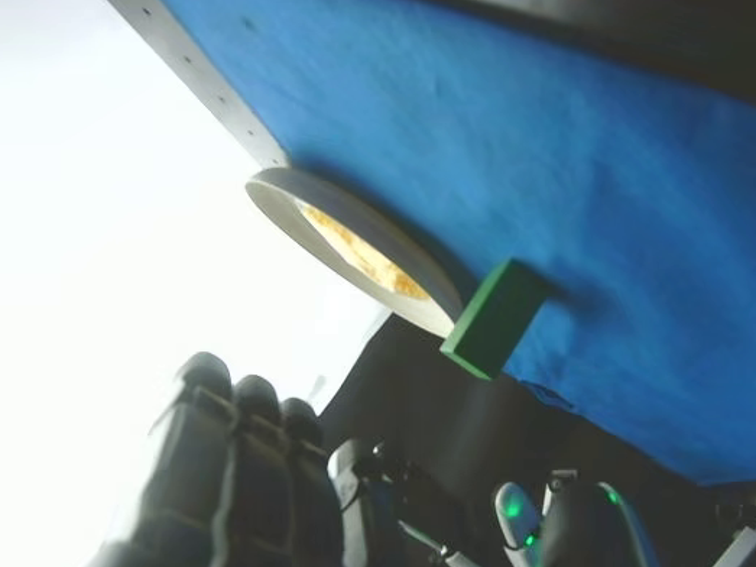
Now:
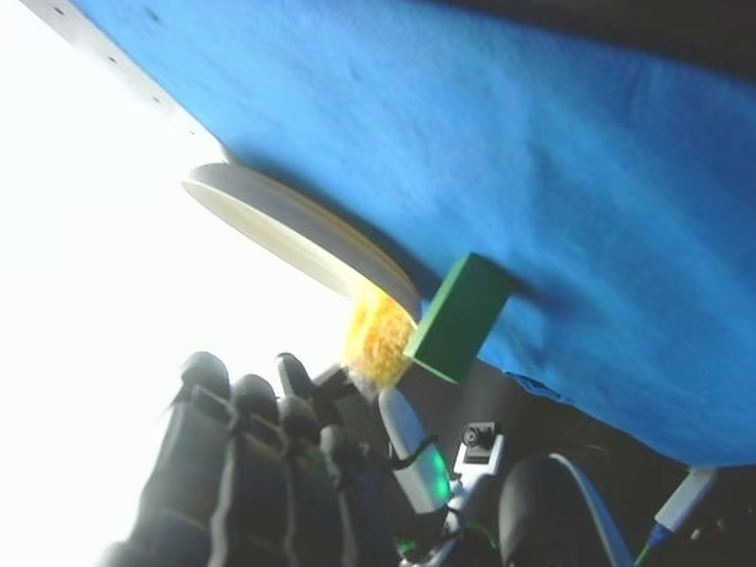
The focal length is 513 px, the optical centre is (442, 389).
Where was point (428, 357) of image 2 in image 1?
[465, 353]
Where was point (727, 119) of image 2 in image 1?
out of view
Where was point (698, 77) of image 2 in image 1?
[755, 114]
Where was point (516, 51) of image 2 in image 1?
[599, 82]
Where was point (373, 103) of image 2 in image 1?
[450, 115]
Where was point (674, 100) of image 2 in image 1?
[731, 132]
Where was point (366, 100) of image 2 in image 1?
[443, 112]
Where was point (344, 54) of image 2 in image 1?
[434, 71]
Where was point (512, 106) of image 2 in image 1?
[584, 127]
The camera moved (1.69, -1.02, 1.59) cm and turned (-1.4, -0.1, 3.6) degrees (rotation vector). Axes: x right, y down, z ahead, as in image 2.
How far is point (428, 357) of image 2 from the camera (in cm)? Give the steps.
In image 1: (465, 353)
Lens distortion: small
Without the rotation = (465, 353) rotated by (1.4, 0.1, -3.6) degrees = (463, 339)
Parallax in x = 463 - 428 = 35 px
Pixels from centre = 463 - 442 = 21 px
Depth = (focal length · move right - pixels from centre · move ahead) / parallax = (513 · 1.69 - 21 · 1.59) / 35 = (866.97 - 33.39) / 35 = 833.58 / 35 = 23.8 cm
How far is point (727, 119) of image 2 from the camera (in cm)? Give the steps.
In image 1: out of view, so can't triangulate
Depth ≈ 7.9 cm
